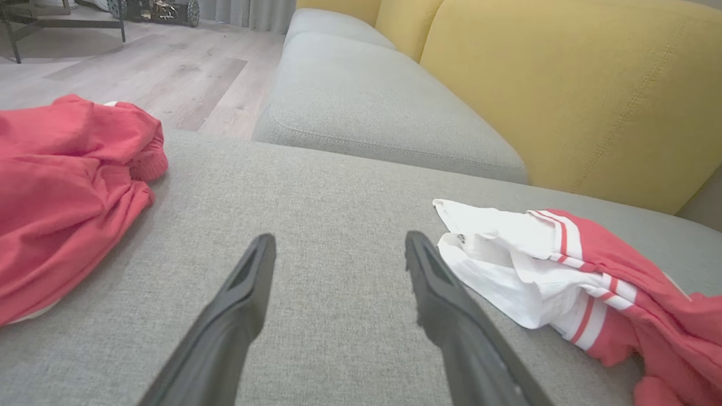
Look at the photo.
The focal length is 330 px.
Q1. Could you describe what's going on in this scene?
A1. A two-fingered gripper is held over a grey sofa with yellow back cushions. Crumpled red fabric lies on the left, and a red and white striped piece of clothing lies on the right. Behind the sofa there is a pale wood-look floor.

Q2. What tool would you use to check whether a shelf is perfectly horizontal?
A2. A spirit level

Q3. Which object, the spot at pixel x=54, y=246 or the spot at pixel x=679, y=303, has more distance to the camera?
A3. spot at pixel x=679, y=303

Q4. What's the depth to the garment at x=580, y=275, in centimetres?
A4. 22.8

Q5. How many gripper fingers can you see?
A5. There are two gripper fingers.

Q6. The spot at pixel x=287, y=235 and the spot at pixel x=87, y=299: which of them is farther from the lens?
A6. spot at pixel x=287, y=235

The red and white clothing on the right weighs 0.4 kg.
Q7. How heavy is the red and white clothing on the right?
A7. 0.4 kg

